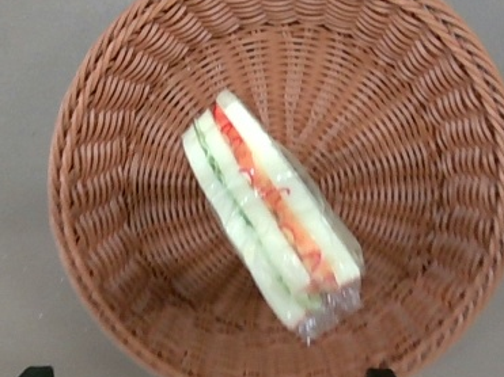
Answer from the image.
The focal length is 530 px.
(1) Can you see the sandwich? Answer yes or no.
Solution: yes
(2) How far apart are the jaw tips and the basket near (128,282)?
Solution: Something like 214 millimeters.
